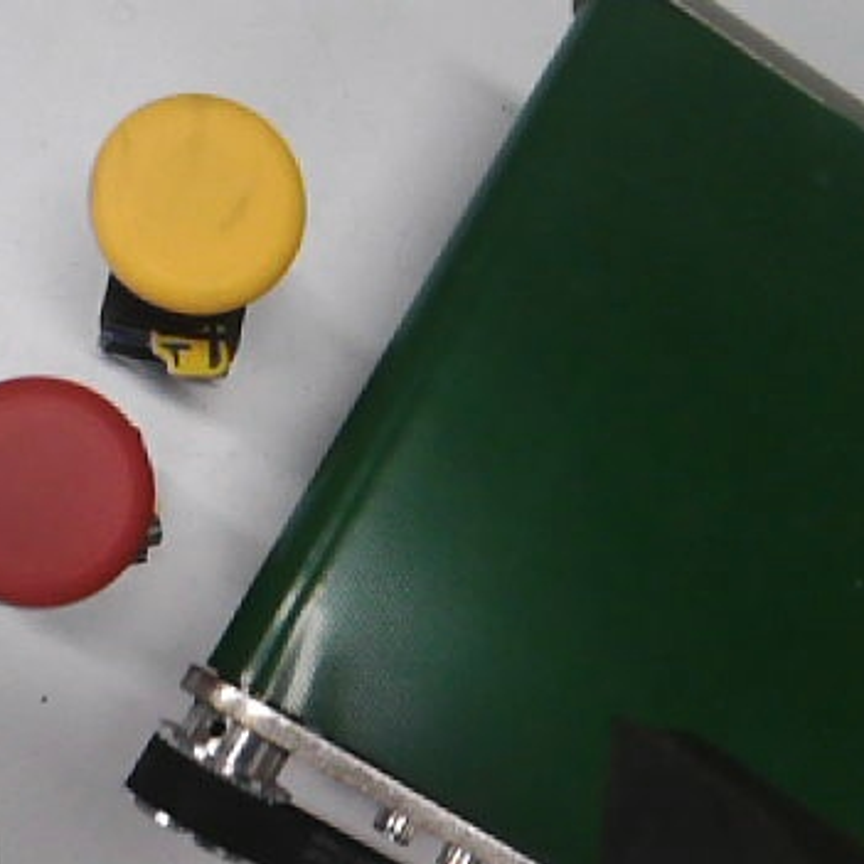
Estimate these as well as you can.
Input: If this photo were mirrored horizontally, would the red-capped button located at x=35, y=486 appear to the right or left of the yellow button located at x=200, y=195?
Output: right
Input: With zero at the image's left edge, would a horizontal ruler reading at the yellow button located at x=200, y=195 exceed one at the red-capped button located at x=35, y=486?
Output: yes
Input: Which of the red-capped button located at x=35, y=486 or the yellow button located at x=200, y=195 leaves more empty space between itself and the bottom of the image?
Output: the yellow button
